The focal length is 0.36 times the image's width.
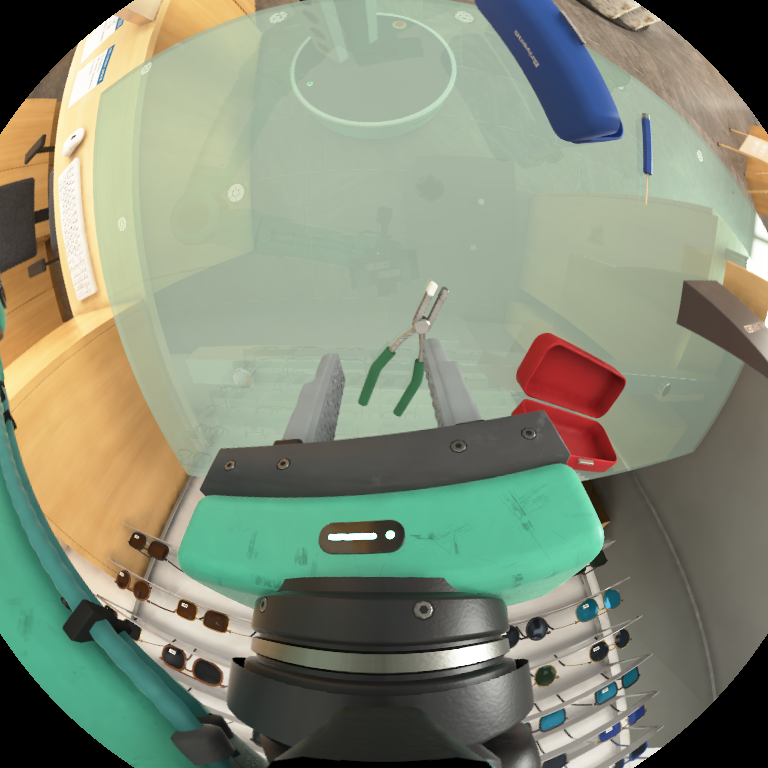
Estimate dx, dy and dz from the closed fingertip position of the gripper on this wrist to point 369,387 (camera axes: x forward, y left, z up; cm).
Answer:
(12.5, 1.4, -1.8)

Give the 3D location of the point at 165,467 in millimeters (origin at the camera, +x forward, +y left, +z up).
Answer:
(591, 625, -239)

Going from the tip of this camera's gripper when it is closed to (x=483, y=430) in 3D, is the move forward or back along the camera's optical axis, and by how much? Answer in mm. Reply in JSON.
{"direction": "back", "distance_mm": 90}

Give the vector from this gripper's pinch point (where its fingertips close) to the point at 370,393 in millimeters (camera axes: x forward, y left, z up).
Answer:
(131, 13, -24)

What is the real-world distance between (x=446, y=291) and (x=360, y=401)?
147 mm

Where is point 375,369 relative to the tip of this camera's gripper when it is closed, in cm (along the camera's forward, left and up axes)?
(11.3, 0.7, 0.0)

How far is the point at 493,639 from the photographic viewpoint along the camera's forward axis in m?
0.035

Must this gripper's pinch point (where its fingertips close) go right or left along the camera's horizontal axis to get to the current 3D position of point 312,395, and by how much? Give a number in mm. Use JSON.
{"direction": "left", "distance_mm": 32}

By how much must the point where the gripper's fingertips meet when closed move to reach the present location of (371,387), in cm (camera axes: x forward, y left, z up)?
(12.6, 1.2, -1.8)

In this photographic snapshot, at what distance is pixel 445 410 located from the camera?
10.3 centimetres

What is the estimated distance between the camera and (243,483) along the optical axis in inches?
2.79

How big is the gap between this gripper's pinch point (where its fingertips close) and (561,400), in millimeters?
258

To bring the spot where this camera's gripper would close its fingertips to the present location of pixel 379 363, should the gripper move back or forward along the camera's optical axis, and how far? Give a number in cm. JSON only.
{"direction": "forward", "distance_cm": 11.0}

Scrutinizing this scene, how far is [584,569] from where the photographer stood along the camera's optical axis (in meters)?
0.371

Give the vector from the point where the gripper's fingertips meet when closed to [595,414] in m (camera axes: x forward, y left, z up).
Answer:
(0.135, -0.291, -0.056)

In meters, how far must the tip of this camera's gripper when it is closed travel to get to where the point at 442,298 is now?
0.108

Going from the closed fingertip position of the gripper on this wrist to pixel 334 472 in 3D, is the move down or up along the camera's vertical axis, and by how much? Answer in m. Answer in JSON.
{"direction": "down", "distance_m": 0.038}

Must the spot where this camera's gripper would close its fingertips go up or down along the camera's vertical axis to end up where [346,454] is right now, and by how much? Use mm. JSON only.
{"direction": "down", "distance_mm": 34}
